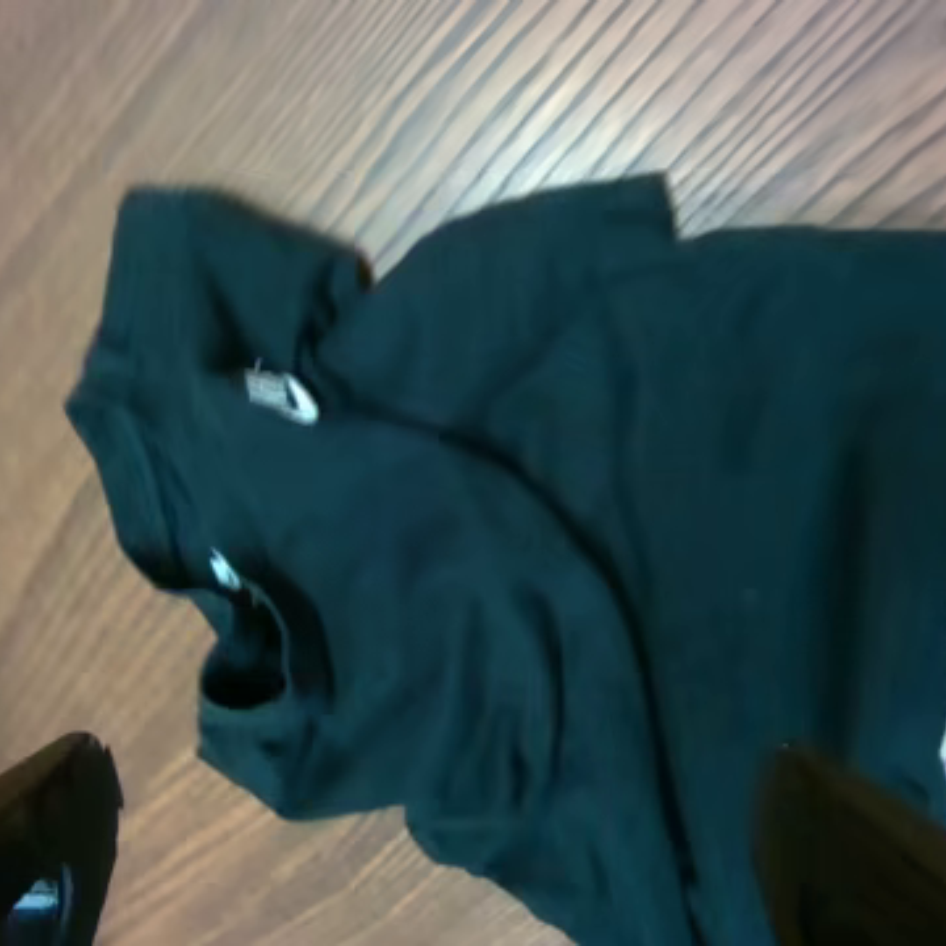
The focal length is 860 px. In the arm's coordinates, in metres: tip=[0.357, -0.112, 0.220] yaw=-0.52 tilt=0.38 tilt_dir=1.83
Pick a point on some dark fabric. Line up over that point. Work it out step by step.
Dark fabric: at (605, 542)
Going straight down, the gripper lands at: (603, 471)
Offset right in the picture ≈ 0.002 m
Offset up in the picture ≈ -0.027 m
Picture right, in the arm's axes = (cos(yaw), sin(yaw)) = (cos(-0.52), sin(-0.52)) = (0.868, -0.497)
Picture up, in the arm's axes = (-sin(yaw), cos(yaw)) = (0.497, 0.868)
Move = offset right × picture right + offset up × picture up = 0.002 × (0.868, -0.497) + (-0.027) × (0.497, 0.868) = (-0.012, -0.024) m
Goal = tip + move = (0.357, -0.112) + (-0.012, -0.024) = (0.345, -0.136) m
Length of the move = √((-0.012)² + (-0.024)²) = 0.027 m
Lined up before moving (within 0.02 m)? 0.027 ≥ 0.02, so no
